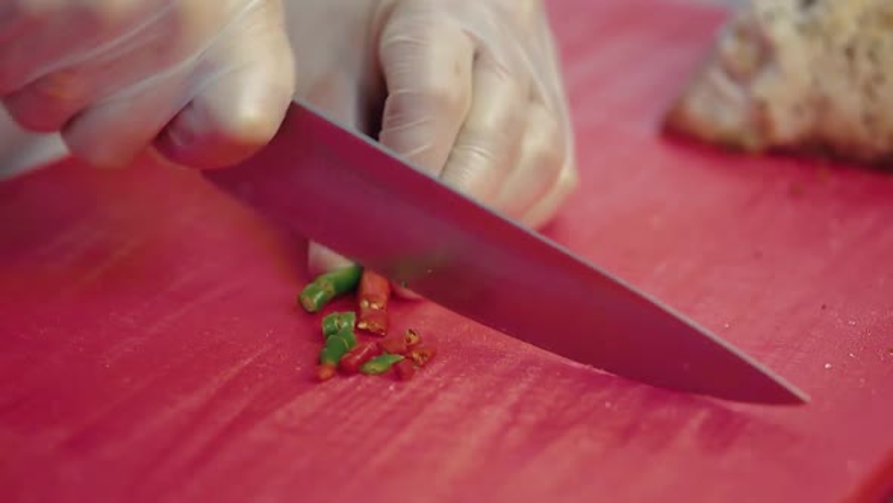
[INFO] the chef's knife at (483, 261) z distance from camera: 50.5 centimetres
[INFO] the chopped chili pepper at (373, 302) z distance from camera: 53.6 centimetres
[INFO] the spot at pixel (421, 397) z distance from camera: 49.9 centimetres
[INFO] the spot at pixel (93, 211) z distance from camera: 60.6 centimetres
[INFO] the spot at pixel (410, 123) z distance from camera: 53.5 centimetres
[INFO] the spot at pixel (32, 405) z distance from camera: 49.7 centimetres
